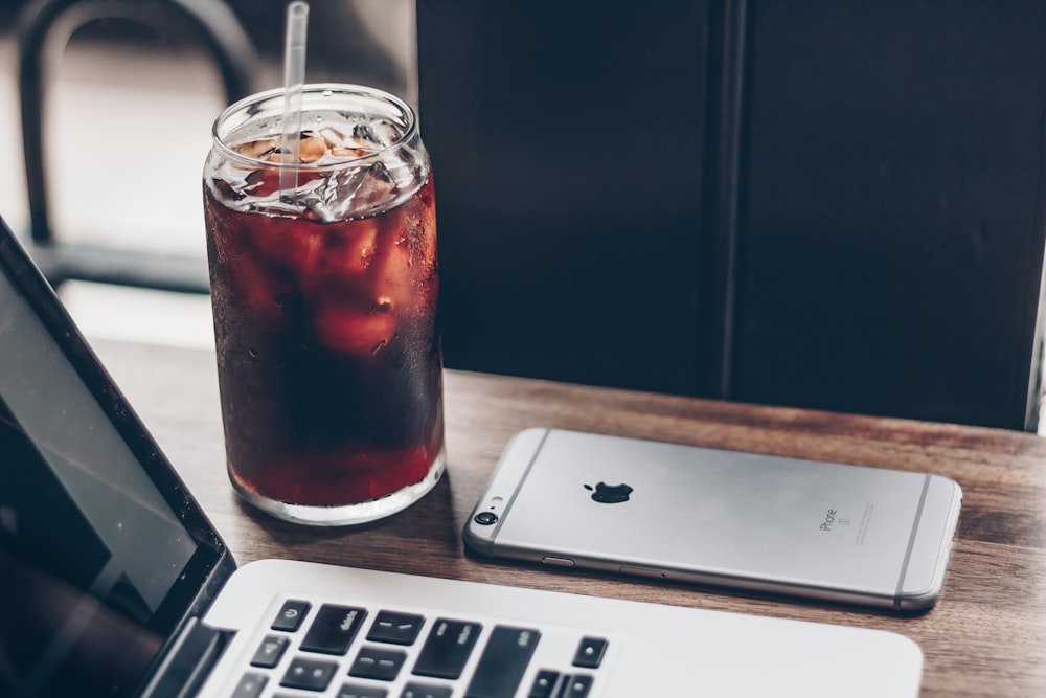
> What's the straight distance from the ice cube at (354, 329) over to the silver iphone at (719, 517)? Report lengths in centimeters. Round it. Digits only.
12
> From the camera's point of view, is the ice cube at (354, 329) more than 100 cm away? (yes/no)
no
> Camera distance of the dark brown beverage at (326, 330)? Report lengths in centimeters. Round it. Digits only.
60
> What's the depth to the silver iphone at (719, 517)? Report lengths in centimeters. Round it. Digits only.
63
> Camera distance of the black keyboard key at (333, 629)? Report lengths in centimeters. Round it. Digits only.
58
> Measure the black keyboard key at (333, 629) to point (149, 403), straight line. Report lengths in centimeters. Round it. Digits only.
16
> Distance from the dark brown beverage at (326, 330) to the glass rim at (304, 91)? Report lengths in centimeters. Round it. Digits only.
8
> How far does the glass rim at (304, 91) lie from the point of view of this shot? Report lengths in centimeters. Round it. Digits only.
64
